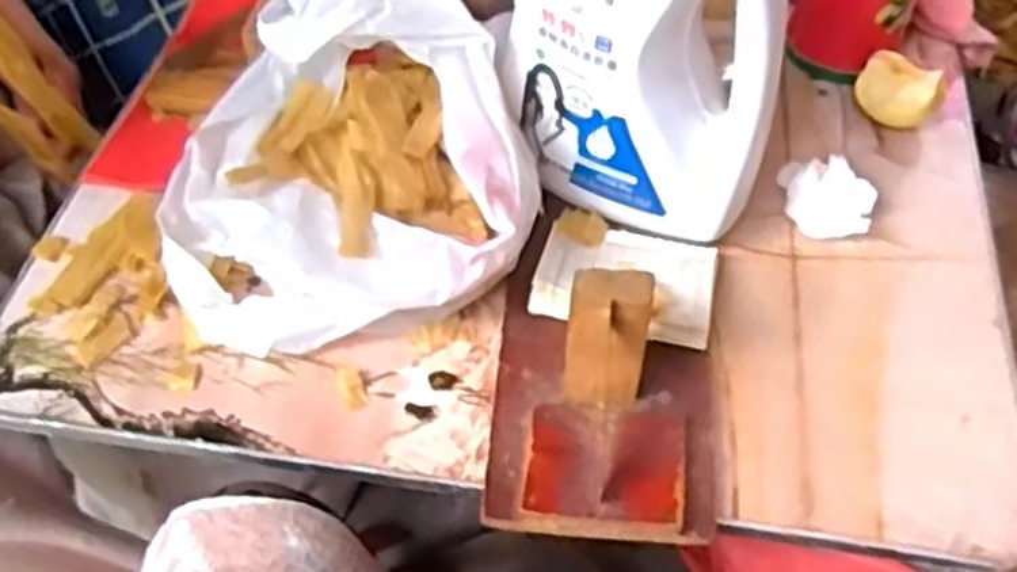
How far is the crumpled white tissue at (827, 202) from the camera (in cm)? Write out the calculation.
Edges: (785, 196), (878, 196)
Real span ≈ 5.9 cm
Span in the image = 878 − 785 = 93 px
Focal length ≈ 970 px
Depth = focal length × real span ÷ span in the image = 970 × 5.9 ÷ 93 = 61.5 cm
